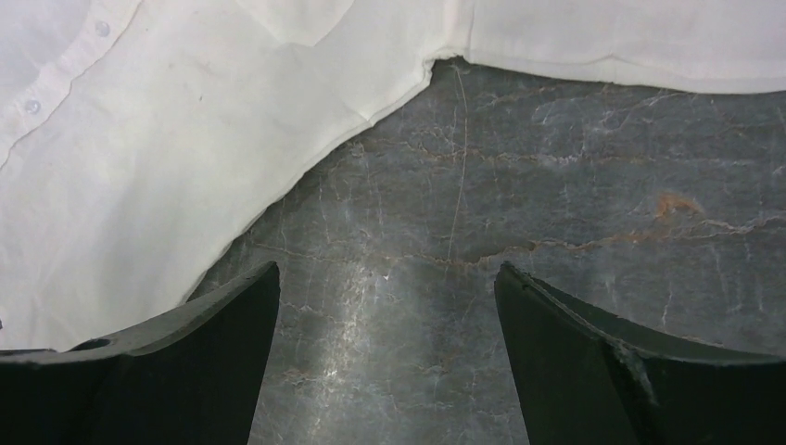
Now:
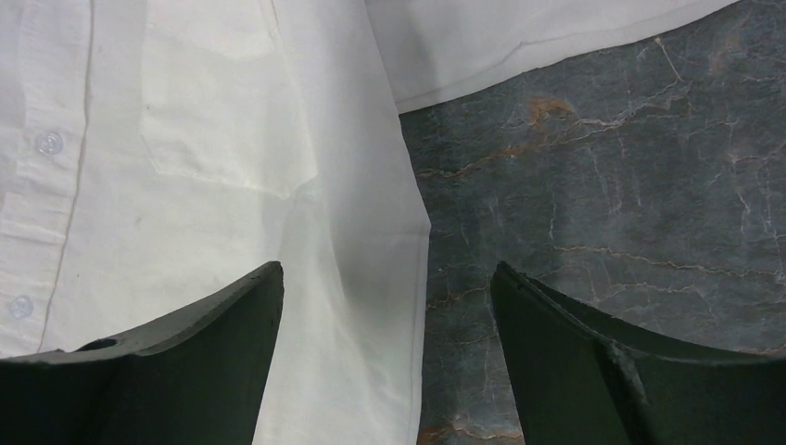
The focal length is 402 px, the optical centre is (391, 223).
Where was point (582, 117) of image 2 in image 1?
[709, 218]
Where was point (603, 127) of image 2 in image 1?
[730, 230]
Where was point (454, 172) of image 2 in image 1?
[577, 246]
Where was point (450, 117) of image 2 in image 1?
[580, 197]
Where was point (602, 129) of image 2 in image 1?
[729, 232]
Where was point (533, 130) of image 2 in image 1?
[658, 221]
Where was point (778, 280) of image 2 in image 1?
out of view
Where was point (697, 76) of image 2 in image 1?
out of view
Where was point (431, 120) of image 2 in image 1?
[562, 197]
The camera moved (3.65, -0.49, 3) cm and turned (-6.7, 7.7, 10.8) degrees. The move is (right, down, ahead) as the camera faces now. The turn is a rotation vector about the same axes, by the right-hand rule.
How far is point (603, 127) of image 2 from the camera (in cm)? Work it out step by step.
Match in image 1: (730, 230)
Lens distortion: small
With the camera's turn undone = (730, 230) rotated by (6.7, -7.7, -10.8) degrees = (642, 131)
Disparity in x = 642 - 603 = 39 px
Pixels from centre = 642 - 391 = 251 px
Depth = (focal length * move right - pixels from centre * move ahead) / disparity = (402 * 3.65 - 251 * 3) / 39 = (1467.3 - 753) / 39 = 714.3 / 39 = 18.3 cm
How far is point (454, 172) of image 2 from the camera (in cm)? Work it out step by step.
Match in image 1: (577, 246)
Lens distortion: small
With the camera's turn undone = (577, 246) rotated by (6.7, -7.7, -10.8) degrees = (512, 170)
Disparity in x = 512 - 454 = 58 px
Pixels from centre = 512 - 391 = 121 px
Depth = (focal length * move right - pixels from centre * move ahead) / disparity = (402 * 3.65 - 121 * 3) / 58 = (1467.3 - 363) / 58 = 1104.3 / 58 = 19.0 cm
